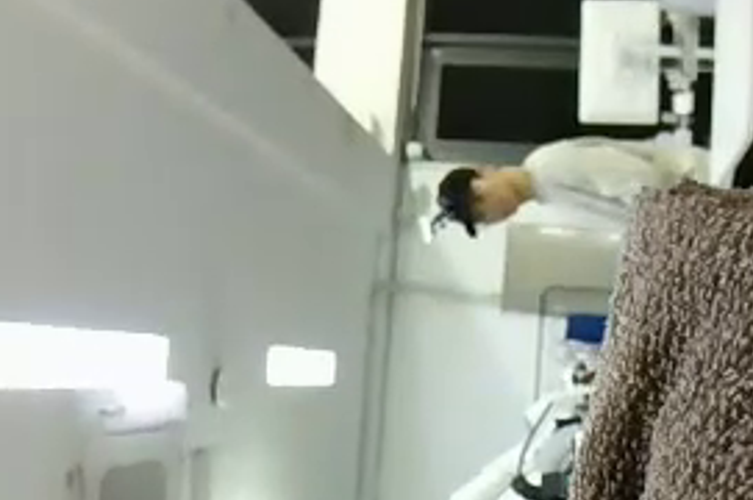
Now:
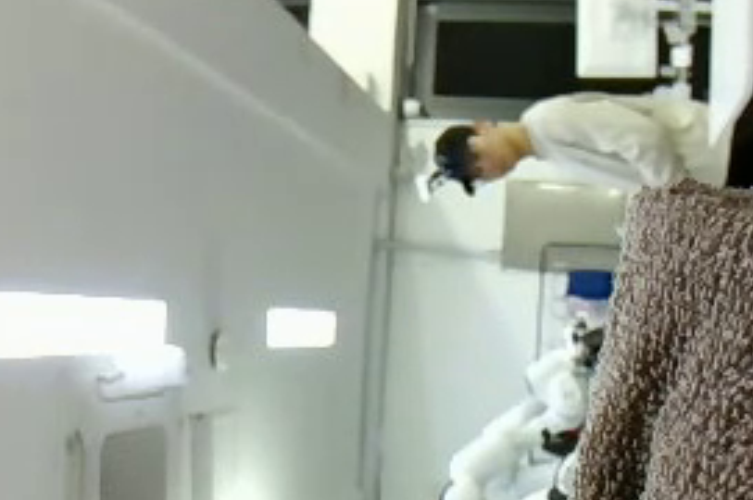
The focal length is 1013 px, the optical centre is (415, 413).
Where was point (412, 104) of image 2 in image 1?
[415, 146]
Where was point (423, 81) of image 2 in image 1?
[427, 125]
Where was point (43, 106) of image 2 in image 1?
[51, 140]
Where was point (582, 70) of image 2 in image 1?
[584, 116]
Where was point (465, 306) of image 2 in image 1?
[465, 349]
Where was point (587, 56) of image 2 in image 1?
[590, 102]
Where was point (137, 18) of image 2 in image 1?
[146, 54]
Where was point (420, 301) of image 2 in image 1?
[420, 342]
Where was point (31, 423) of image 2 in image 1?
[33, 454]
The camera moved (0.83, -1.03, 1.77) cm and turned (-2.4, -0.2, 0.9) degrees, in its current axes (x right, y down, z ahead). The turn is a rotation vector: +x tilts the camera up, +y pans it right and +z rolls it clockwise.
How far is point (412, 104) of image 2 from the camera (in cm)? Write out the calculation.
Same point in image 1: (415, 146)
Lens distortion: too large to triangulate
Depth ~ 570.9 cm
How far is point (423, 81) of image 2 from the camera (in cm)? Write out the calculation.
Same point in image 1: (427, 125)
Lens distortion: too large to triangulate
Depth ~ 569.6 cm
